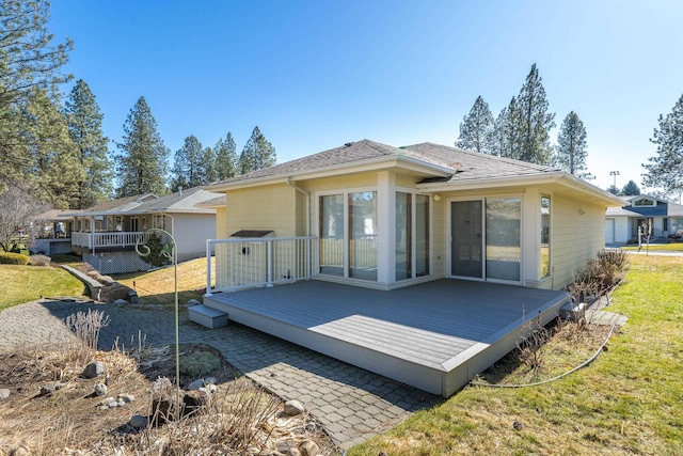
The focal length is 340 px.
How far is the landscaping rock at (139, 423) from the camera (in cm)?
269.9
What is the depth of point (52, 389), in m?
3.385
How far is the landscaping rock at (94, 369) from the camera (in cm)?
374.8
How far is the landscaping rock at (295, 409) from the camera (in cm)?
295.8
